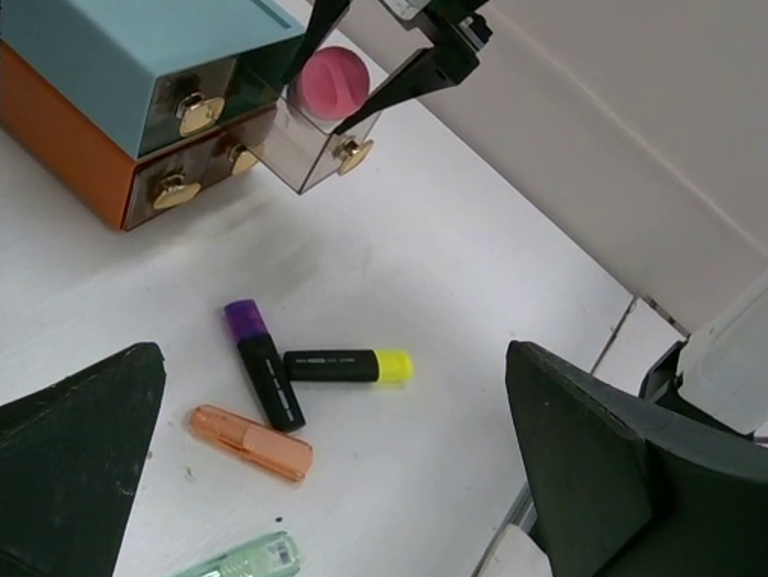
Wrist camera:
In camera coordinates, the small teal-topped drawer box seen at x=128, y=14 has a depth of 0.377 m.
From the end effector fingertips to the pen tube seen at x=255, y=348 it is 0.289 m.
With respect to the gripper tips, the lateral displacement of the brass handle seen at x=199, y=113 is 0.097 m left.
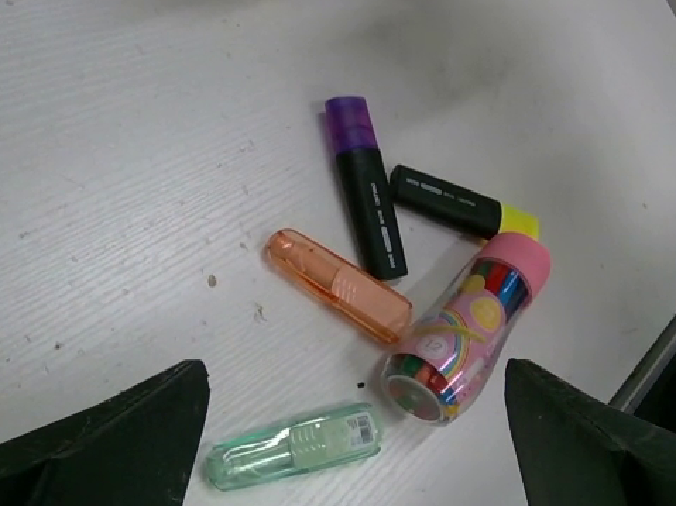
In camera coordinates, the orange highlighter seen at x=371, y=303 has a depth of 0.289 m.
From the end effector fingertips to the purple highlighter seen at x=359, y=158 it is 0.183 m.
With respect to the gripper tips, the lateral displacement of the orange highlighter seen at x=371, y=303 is 0.005 m right.
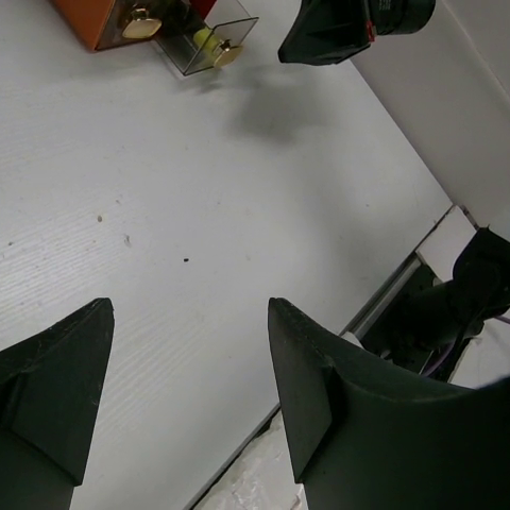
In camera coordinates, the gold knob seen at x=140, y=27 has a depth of 0.386 m.
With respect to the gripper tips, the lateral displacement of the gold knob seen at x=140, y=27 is 0.052 m left.
